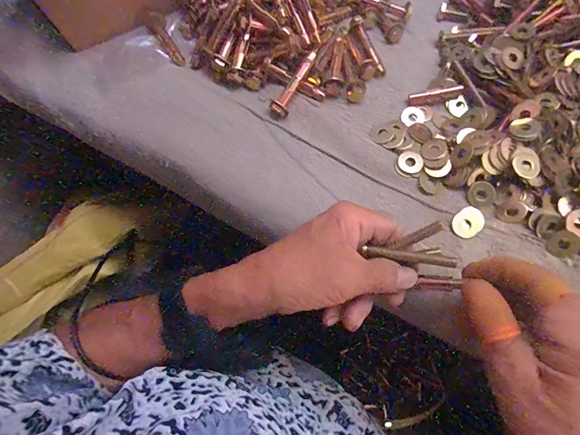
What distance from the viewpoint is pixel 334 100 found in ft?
1.02

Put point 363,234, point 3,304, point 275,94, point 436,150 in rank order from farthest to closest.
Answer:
point 3,304 > point 275,94 > point 436,150 > point 363,234

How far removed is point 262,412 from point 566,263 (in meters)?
0.25

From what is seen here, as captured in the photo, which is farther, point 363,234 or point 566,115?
point 566,115

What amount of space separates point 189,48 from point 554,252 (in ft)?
1.22

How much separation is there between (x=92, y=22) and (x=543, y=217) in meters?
0.43

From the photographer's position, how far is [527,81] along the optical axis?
0.27 m

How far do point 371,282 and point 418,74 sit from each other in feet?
0.74

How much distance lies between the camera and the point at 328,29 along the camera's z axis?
32.9 centimetres

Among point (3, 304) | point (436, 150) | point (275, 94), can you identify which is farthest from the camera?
point (3, 304)

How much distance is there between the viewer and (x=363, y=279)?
0.693ft

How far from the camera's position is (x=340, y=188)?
0.28 m

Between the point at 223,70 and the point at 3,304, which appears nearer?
the point at 223,70

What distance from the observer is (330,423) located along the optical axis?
283mm

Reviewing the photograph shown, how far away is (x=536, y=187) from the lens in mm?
246

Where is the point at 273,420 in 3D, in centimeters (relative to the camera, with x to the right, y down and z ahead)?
(-1.1, 14.0, 23.4)

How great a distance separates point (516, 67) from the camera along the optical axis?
0.906 feet

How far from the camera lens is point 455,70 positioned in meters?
0.30

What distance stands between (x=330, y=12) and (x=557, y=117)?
0.23 metres

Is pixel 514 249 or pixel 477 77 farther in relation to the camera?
pixel 477 77

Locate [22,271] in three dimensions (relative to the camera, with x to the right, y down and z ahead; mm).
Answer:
(-335, 68, 454)

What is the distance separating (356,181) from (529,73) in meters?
0.17

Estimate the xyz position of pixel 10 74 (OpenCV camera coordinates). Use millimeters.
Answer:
(-272, -140, 353)
